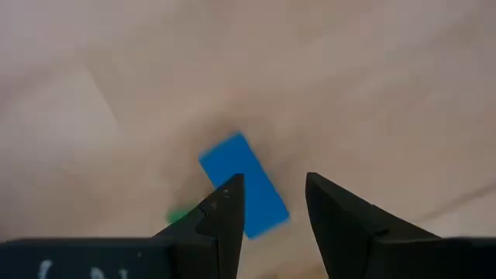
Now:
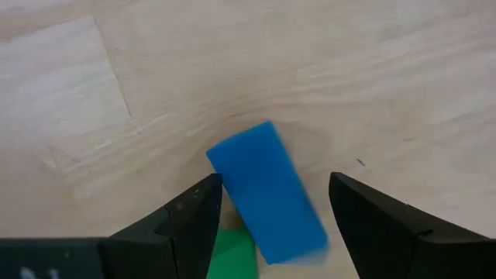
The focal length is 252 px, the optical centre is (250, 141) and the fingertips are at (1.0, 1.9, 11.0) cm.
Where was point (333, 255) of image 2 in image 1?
[293, 227]
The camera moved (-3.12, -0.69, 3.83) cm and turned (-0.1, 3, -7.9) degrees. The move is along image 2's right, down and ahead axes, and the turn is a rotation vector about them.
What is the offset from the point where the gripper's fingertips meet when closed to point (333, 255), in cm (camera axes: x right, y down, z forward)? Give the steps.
Match in image 1: (293, 227)
Lens distortion: small
Corrected for the turn = (293, 227) rotated by (0.1, -3, 7.9) degrees = (267, 230)
Disparity in x = 267 - 333 = -66 px
Pixels from centre = 267 - 250 = 17 px
Depth = (focal length · move right - pixels from centre · move ahead) / disparity = (252 · (-3.12) - 17 · 3.83) / (-66) = (-786.24 - 65.11) / (-66) = -851.35 / (-66) = 12.9 cm
Right of the camera = (x - centre x) · depth / focal length = (333 - 250) · 12.9 / 252 = 4.2 cm
Down from the camera = (y - centre y) · depth / focal length = (255 - 141) · 12.9 / 252 = 5.8 cm
From the fingertips = (right, down, depth) - fingertips = (4.2, 5.8, 12.9) - (1.0, 1.9, 11.0) = (3.2, 3.9, 1.9) cm
Would closing now pinch that exact spot? no
